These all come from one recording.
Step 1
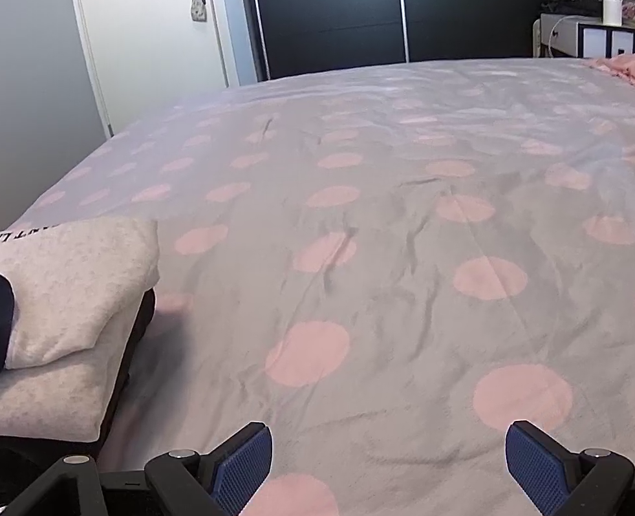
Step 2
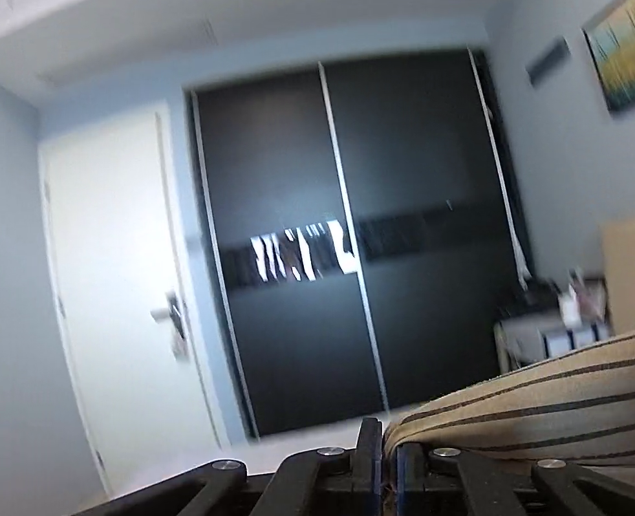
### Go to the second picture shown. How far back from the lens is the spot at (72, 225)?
~248.2 centimeters

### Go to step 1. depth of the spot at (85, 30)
~225.4 centimeters

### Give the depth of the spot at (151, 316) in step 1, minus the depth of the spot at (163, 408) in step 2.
-198.5 centimeters

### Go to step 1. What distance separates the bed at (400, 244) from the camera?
~48.9 centimeters

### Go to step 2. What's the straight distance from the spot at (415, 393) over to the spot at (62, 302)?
~203.6 centimeters

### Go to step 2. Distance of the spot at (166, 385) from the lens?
~242.4 centimeters

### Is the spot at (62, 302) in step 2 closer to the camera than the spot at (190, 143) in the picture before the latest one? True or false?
false

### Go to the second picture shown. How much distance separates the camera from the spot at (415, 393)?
~244.8 centimeters

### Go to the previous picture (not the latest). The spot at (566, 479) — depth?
~8.7 centimeters

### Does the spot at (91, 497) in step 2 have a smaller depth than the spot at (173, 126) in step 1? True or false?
false

